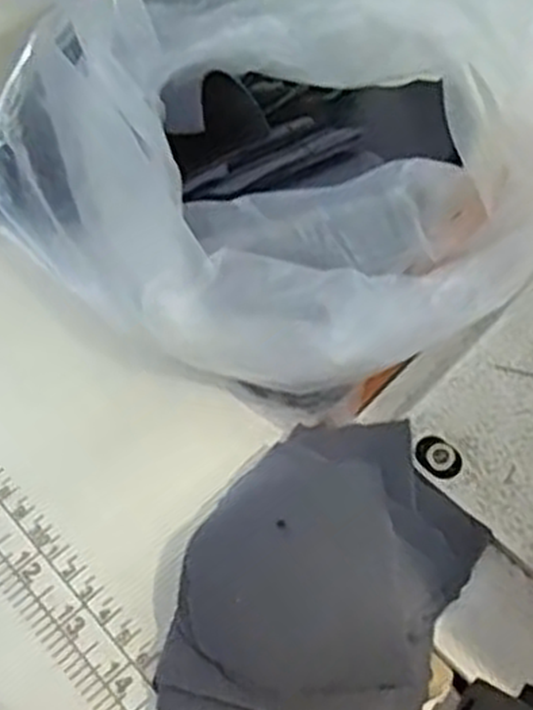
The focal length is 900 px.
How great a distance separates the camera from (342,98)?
0.387m

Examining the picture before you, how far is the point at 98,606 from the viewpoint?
0.308m

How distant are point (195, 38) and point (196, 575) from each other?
0.631 feet

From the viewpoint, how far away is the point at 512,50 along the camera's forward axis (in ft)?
1.064

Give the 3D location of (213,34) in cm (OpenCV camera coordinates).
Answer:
(-2.0, -11.9, 33.6)

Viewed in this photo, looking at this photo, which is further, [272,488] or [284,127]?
[284,127]

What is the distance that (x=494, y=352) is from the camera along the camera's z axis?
1.050ft

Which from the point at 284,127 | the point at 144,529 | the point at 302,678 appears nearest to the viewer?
the point at 302,678

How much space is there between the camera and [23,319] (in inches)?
14.55

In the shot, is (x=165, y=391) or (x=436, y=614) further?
(x=165, y=391)

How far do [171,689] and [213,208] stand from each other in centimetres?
16.3

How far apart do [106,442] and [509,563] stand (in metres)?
0.150

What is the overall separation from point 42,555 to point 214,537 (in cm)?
6.3

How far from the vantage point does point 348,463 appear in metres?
0.307

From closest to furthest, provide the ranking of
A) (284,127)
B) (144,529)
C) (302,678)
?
(302,678), (144,529), (284,127)

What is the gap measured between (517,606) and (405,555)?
42 millimetres

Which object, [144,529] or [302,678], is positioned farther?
[144,529]

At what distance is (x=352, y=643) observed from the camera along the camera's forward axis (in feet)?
0.918

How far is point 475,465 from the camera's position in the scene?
30.5 cm

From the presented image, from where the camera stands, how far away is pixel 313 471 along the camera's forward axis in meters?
0.307

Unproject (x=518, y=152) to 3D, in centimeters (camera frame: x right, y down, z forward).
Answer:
(9.0, -7.2, 31.8)

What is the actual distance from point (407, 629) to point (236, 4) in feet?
0.741

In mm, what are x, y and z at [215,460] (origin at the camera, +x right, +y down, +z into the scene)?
(-18, 38, 330)
